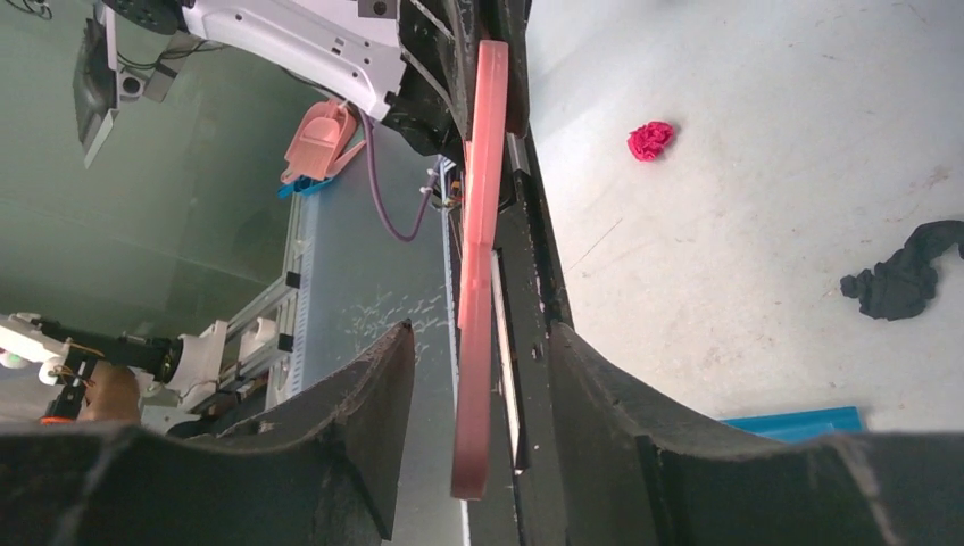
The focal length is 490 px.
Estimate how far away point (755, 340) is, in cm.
33.3
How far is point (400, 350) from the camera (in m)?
0.12
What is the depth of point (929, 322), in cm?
27.3
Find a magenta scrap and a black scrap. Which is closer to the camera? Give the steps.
Magenta scrap: pixel (650, 139), depth: about 42.9 cm
Black scrap: pixel (904, 278), depth: about 27.8 cm
Depths: 27.8 < 42.9
Answer: black scrap
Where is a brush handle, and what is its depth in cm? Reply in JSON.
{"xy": [478, 283], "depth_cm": 14.6}
